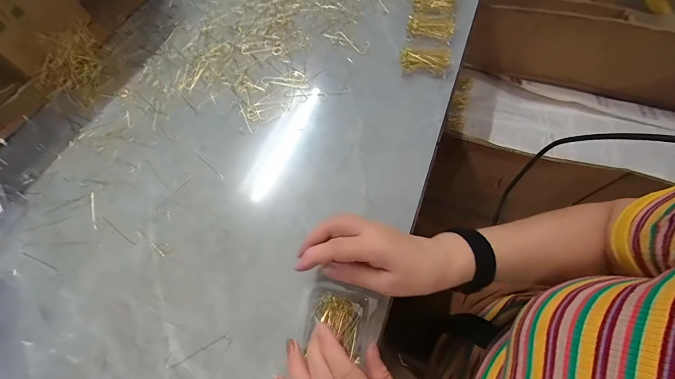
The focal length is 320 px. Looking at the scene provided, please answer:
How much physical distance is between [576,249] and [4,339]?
0.573m

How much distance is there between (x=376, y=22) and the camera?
1.824 feet

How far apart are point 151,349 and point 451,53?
1.750 ft

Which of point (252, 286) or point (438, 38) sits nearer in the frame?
point (252, 286)

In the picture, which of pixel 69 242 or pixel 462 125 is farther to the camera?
pixel 462 125

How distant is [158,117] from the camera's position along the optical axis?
0.458 metres

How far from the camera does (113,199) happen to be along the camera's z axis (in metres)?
0.397

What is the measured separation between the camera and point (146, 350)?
1.047 ft

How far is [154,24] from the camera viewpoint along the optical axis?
22.17 inches

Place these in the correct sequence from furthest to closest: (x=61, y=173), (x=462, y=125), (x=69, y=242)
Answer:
(x=462, y=125)
(x=61, y=173)
(x=69, y=242)

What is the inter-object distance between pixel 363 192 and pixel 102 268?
1.012 ft

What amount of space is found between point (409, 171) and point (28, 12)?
23.30 inches

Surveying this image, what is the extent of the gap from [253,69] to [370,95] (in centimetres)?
19.0

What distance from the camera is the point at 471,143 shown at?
52.8 centimetres

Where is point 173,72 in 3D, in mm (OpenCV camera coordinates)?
(-254, -181, 499)

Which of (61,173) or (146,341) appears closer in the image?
(146,341)

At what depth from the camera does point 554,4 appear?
3.252 ft

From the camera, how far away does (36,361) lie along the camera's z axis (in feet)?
1.051

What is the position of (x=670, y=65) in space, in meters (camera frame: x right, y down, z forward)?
(0.660, -0.246, 0.638)

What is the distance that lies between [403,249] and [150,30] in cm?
57.0

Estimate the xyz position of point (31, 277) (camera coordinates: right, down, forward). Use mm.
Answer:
(-337, 98, 355)

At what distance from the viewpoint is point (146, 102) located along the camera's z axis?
1.545 ft

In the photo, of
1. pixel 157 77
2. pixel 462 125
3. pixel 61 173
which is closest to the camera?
pixel 61 173
